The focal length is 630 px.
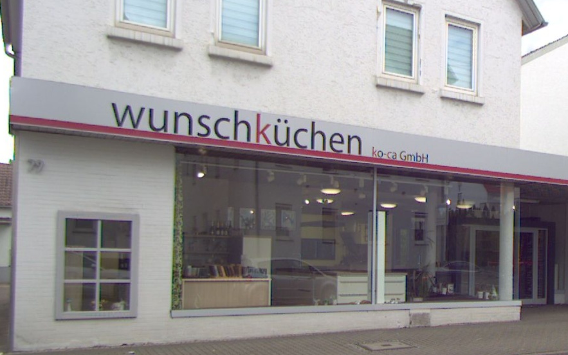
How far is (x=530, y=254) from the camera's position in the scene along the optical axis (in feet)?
55.2

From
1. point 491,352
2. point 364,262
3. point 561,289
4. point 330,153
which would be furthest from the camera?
point 561,289

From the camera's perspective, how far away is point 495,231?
12.9 meters

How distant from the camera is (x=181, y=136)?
10074 mm

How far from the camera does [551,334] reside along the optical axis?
10165mm

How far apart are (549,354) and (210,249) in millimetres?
7835

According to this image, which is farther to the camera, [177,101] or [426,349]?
[177,101]

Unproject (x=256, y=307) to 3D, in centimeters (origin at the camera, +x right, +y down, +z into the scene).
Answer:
(-44, 207, 1070)

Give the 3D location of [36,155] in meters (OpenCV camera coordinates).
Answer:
(-3.34, -0.24, 9.83)

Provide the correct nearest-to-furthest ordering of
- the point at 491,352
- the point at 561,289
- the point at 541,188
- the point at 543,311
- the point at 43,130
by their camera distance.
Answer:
the point at 491,352, the point at 43,130, the point at 543,311, the point at 541,188, the point at 561,289

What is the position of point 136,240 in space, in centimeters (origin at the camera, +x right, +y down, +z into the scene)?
(-217, 94, 1021)

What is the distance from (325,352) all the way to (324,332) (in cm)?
166

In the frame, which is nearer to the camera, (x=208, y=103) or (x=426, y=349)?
(x=426, y=349)

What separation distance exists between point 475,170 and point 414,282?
364 centimetres

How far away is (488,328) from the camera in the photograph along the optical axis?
10.8 meters

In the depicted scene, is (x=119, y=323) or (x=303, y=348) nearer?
(x=303, y=348)

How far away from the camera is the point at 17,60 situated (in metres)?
9.98

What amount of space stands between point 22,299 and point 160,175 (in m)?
2.51

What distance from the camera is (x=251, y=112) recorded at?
10450 millimetres

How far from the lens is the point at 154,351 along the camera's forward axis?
9.16 m

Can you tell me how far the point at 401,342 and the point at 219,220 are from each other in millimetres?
5990

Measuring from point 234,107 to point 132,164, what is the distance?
1719 millimetres

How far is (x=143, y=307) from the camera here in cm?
1012
